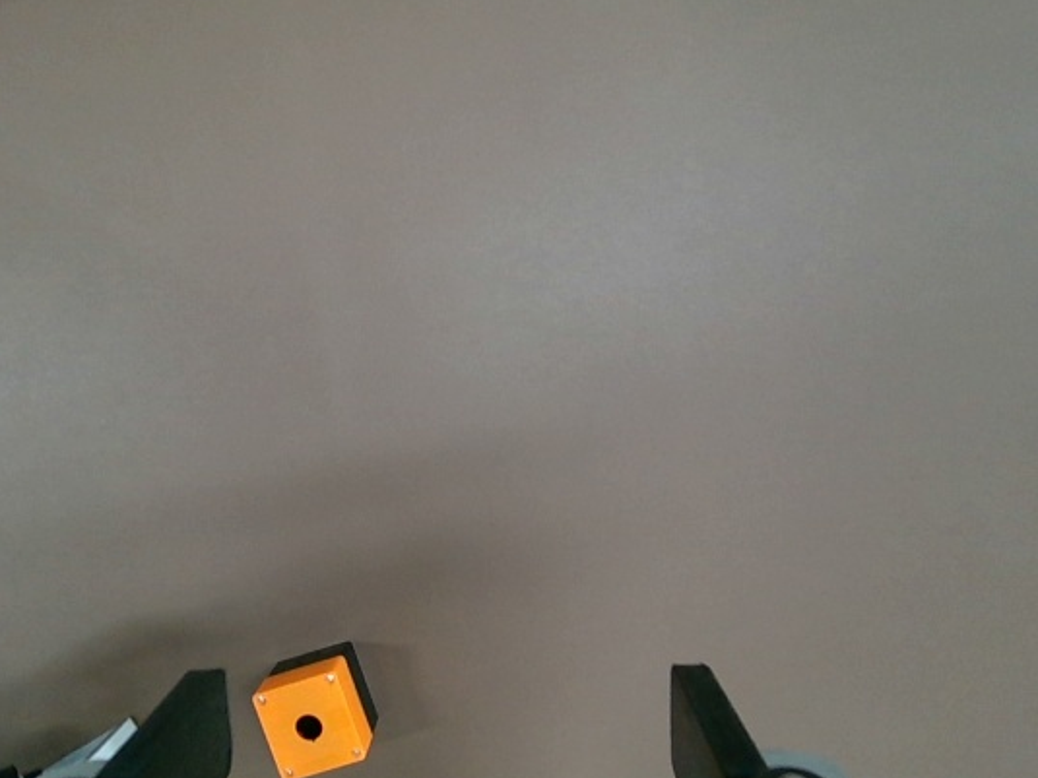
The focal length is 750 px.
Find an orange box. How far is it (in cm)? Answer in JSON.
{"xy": [315, 705], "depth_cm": 59.7}
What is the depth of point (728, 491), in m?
0.637
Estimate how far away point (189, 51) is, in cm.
61.0
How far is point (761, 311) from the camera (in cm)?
62.1
